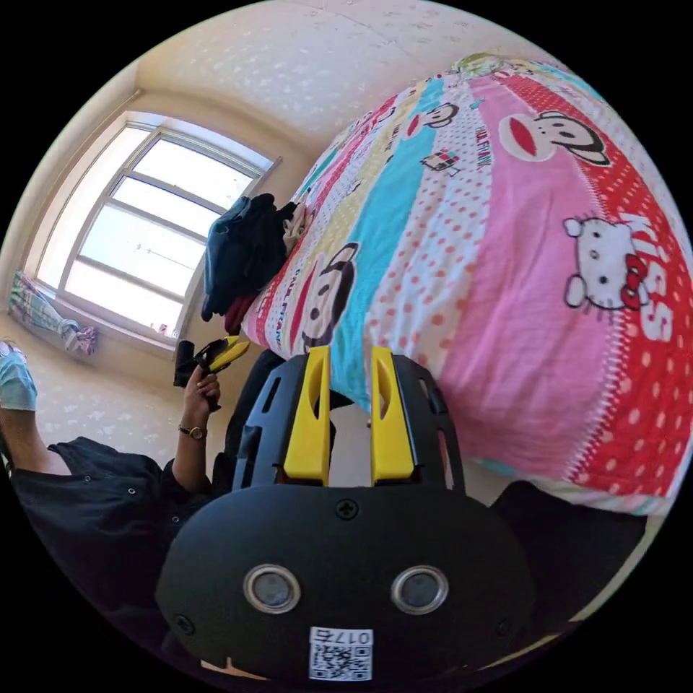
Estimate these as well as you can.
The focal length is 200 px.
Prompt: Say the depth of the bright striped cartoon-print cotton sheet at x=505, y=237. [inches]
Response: 4.3 inches

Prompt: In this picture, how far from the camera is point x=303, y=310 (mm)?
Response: 315 millimetres

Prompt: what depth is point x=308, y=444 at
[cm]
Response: 6.7 centimetres

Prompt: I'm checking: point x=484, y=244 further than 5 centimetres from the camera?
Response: yes

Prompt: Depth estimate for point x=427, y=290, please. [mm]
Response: 149 millimetres

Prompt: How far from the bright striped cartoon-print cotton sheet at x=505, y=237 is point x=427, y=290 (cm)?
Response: 7.9 centimetres

